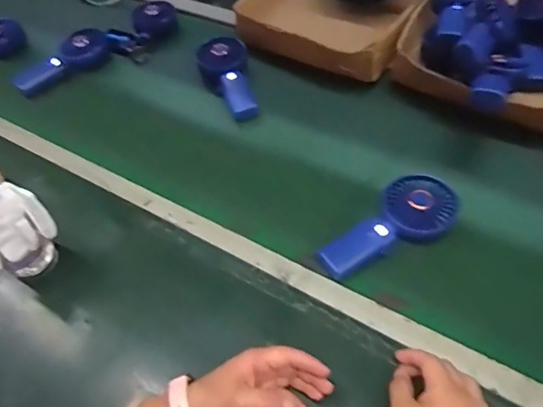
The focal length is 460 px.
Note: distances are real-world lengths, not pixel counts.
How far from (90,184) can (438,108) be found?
544 millimetres

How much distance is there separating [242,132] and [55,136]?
35.1cm

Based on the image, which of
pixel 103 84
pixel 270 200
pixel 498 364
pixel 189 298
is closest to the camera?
pixel 498 364

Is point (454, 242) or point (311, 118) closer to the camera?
point (454, 242)

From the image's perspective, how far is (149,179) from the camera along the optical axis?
2.543 ft

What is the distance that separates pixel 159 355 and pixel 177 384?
0.091m

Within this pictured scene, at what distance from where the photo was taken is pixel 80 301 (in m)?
0.551

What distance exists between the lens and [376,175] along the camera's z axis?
707 millimetres

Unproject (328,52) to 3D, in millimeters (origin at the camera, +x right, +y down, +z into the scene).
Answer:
(92, -247, 753)

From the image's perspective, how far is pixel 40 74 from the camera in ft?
2.616

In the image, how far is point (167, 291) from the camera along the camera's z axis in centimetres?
55.0

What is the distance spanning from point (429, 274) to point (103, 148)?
578mm

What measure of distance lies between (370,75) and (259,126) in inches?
7.60

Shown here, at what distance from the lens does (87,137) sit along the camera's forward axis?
2.666 ft

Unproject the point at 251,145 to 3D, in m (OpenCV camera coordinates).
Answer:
(-0.034, -0.095, 0.751)

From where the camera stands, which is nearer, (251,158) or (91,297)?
(91,297)

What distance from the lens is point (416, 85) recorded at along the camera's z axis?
729 mm

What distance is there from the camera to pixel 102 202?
24.28 inches

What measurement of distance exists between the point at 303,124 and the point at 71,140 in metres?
0.418

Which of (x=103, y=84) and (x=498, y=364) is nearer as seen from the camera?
(x=498, y=364)

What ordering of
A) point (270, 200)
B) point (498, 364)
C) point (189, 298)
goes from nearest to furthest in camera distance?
point (498, 364)
point (189, 298)
point (270, 200)

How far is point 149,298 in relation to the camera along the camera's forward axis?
1.800 ft

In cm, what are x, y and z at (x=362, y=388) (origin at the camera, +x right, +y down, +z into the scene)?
(9.2, 18.9, 47.1)
